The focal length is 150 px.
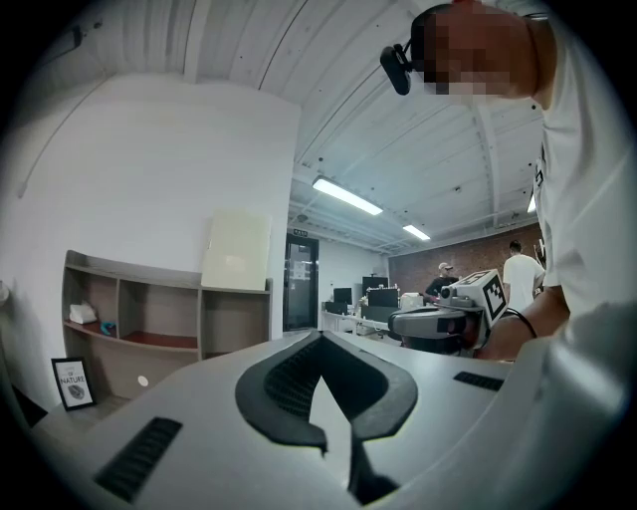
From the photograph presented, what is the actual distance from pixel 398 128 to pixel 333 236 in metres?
2.920

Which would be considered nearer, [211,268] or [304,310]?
[211,268]

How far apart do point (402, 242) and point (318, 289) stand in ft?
10.236

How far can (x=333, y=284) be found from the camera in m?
4.115

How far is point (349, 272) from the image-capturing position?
4.479 m

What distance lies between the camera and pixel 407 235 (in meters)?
4.189

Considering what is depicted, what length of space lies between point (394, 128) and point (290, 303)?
3.660 metres

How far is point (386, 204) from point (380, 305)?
1911mm

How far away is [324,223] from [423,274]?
3600mm

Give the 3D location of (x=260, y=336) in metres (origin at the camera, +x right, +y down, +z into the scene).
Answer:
(-0.264, 0.367, 0.601)

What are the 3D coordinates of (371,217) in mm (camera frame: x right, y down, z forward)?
(1203, -841, 3275)

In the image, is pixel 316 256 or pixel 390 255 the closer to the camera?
pixel 316 256

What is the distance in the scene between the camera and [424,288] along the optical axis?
415.3 centimetres

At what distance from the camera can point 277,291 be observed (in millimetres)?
697

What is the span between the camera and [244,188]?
69.7 cm

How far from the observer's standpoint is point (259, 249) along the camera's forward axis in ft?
1.900

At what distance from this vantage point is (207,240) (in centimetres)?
56.2

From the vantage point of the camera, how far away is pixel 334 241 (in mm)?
4416

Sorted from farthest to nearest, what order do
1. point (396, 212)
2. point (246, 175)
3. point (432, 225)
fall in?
point (432, 225) > point (396, 212) > point (246, 175)

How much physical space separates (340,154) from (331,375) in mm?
2112

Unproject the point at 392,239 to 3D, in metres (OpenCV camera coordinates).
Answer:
(2.281, -0.461, 4.375)

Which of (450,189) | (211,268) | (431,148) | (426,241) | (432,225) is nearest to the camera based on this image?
(211,268)

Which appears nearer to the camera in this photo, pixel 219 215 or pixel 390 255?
pixel 219 215
